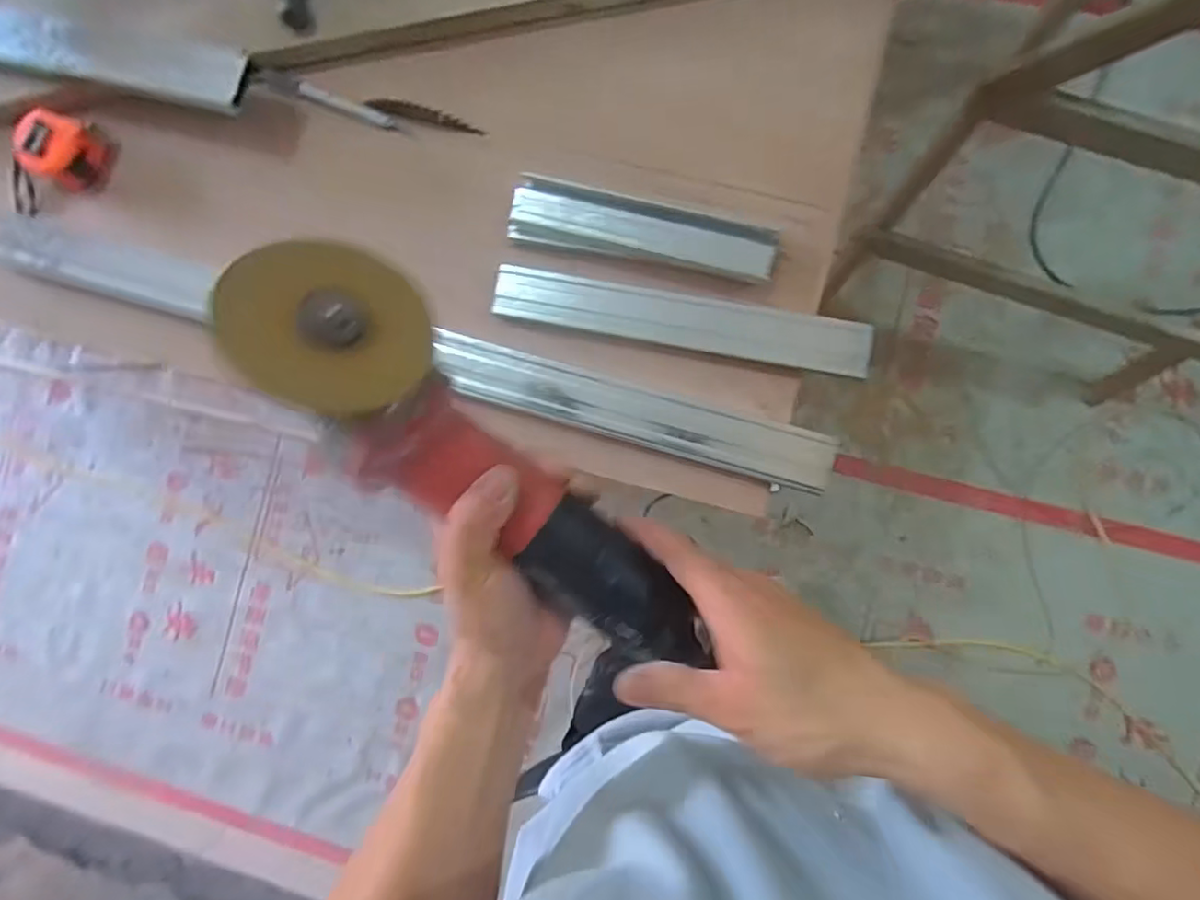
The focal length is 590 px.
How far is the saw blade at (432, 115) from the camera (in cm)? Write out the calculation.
Edges: (366, 101), (485, 134)
True size ≈ 11.9 cm
Size in pixels = √((485 − 366)² + (134 − 101)²) = 123 px
Depth = focal length × true size / size in pixels = 590 × 11.9 / 123 = 57.1 cm
